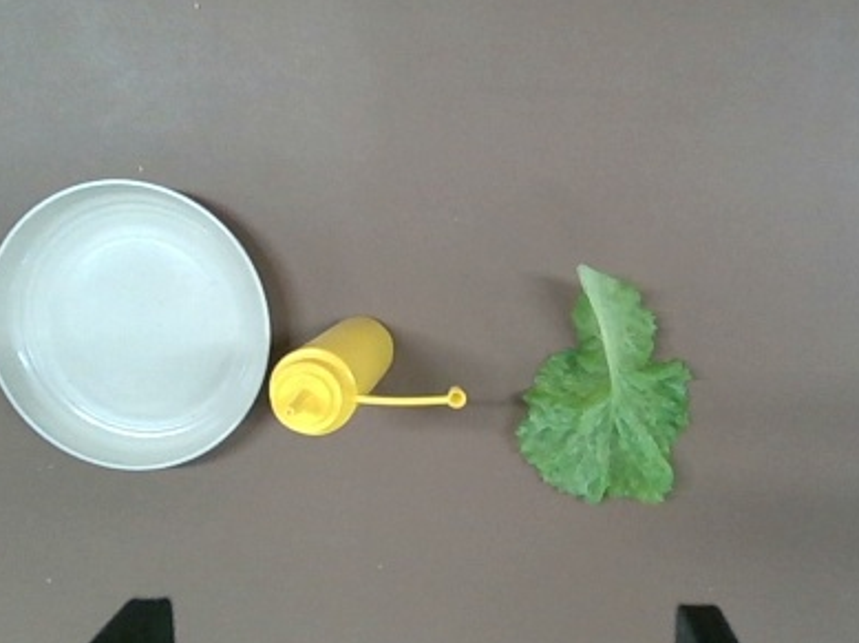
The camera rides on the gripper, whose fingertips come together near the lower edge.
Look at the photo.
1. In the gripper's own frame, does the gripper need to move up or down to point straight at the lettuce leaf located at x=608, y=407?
It's down.
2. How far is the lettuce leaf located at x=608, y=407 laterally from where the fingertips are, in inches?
3.7 inches right.
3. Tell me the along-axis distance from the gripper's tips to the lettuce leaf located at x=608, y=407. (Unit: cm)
Around 40.6 centimeters forward.
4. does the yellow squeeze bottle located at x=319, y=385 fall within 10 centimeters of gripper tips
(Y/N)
N.
